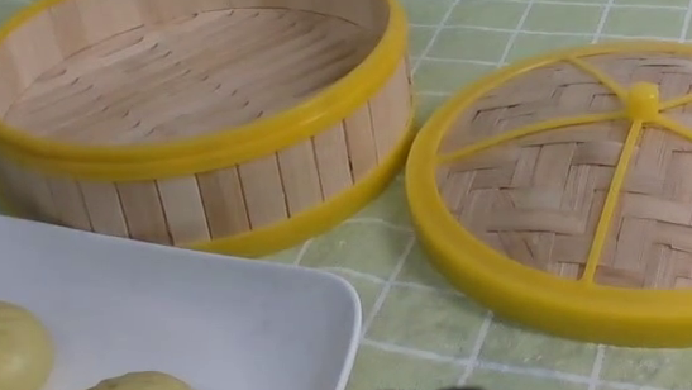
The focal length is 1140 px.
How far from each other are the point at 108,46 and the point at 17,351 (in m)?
0.257

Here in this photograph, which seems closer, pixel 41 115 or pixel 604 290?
pixel 604 290

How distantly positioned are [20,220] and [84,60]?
0.448 ft

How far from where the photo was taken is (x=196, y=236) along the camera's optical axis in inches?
21.06

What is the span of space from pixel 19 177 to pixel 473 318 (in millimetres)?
227

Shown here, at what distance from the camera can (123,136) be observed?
0.569 meters

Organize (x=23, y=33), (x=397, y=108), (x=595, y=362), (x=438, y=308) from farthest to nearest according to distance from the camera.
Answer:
(x=23, y=33) > (x=397, y=108) > (x=438, y=308) > (x=595, y=362)

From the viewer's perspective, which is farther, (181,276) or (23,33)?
(23,33)

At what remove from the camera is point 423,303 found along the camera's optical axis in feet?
1.656

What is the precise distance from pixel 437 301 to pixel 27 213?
0.209 meters

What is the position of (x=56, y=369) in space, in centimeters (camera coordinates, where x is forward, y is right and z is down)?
(48.7, -12.1, 7.3)

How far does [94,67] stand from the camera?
25.40 inches

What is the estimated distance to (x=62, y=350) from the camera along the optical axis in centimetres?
49.5

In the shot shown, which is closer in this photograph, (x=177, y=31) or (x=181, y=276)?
(x=181, y=276)

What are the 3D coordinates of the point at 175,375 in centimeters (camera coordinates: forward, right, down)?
(47.5, -7.0, 7.4)

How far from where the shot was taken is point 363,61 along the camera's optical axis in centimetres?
55.2

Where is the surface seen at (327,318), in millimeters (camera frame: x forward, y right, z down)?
(472, -8, 51)

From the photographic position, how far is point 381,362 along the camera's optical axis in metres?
0.476

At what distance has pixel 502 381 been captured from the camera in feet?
1.503

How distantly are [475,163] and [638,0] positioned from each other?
244 millimetres

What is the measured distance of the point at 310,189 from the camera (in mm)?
543

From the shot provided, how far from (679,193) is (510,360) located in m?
0.108

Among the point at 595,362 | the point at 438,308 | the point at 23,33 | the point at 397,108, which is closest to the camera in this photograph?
the point at 595,362
